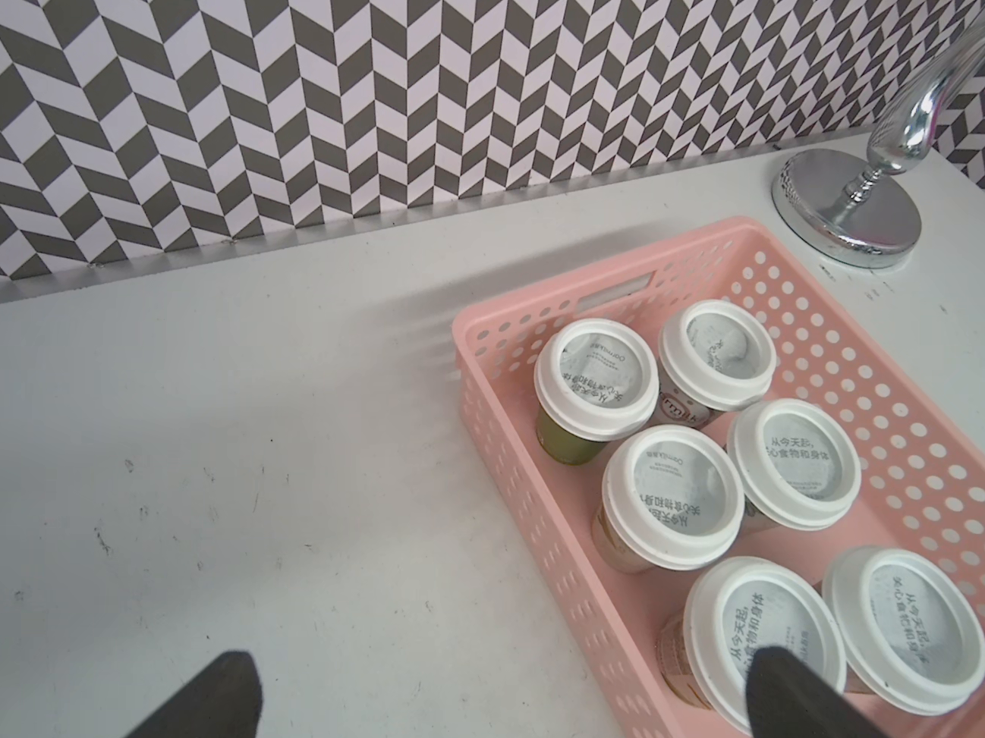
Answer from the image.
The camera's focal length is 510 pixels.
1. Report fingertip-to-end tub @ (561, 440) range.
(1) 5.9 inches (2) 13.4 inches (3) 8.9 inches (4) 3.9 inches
3
